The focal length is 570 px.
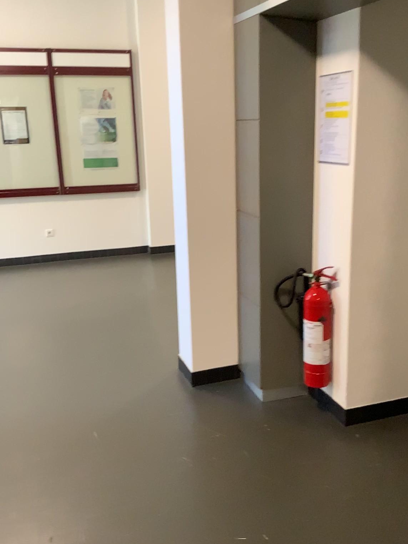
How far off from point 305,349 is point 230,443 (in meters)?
0.63

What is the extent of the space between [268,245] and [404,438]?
1.22 m

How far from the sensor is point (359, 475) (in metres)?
2.60

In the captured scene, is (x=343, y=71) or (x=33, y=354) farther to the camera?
(x=33, y=354)

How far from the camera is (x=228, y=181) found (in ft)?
10.7

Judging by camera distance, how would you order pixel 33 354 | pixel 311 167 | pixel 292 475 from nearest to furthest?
1. pixel 292 475
2. pixel 311 167
3. pixel 33 354

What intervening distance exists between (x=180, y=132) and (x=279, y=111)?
2.00 feet

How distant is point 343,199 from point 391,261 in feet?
1.41

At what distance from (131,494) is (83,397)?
3.29 feet

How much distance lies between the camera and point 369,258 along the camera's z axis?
9.34ft

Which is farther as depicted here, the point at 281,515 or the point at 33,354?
the point at 33,354

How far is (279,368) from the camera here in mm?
3263

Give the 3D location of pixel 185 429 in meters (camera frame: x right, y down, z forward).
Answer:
(-0.10, 0.84, 3.05)

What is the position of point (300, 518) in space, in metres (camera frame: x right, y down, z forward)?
(0.40, 1.01, 2.33)

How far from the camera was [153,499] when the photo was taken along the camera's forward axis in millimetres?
2488

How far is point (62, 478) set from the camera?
2.66 m

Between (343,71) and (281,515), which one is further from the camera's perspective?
(343,71)

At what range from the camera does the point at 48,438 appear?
300 cm

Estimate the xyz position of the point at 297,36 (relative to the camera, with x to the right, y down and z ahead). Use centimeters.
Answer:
(47, -117, 281)

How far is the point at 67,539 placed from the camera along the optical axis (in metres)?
2.26

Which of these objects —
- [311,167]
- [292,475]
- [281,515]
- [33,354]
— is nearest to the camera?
[281,515]

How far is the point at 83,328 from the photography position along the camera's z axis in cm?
457

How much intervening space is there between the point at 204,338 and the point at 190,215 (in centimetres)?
76
